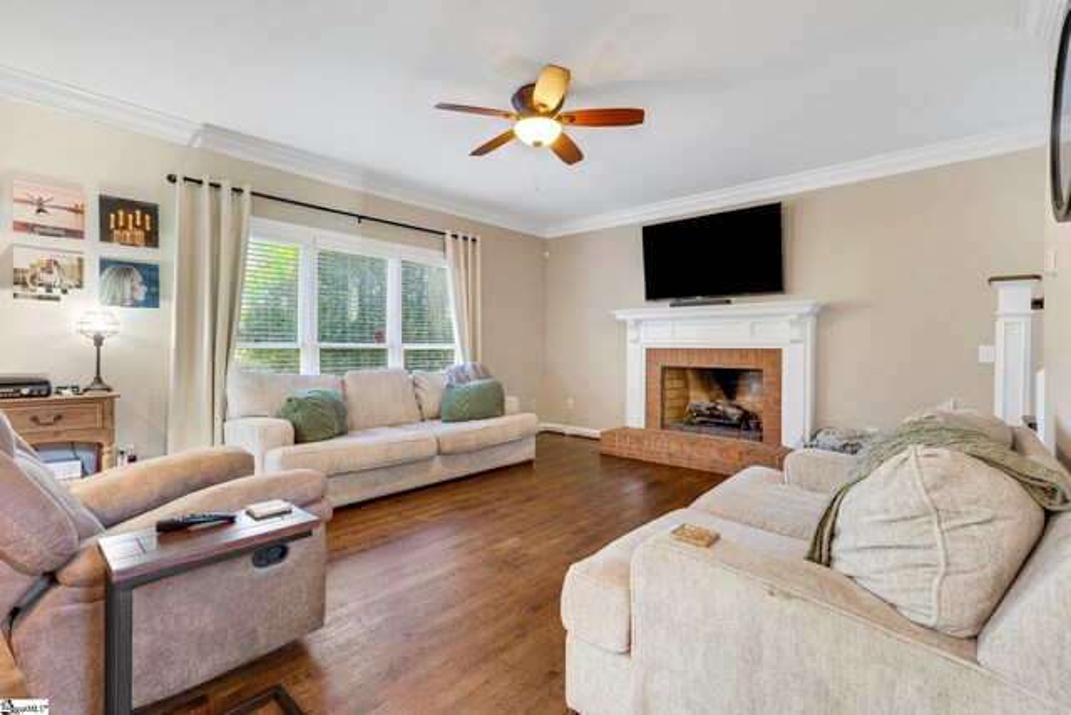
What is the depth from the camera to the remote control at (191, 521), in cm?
135.9
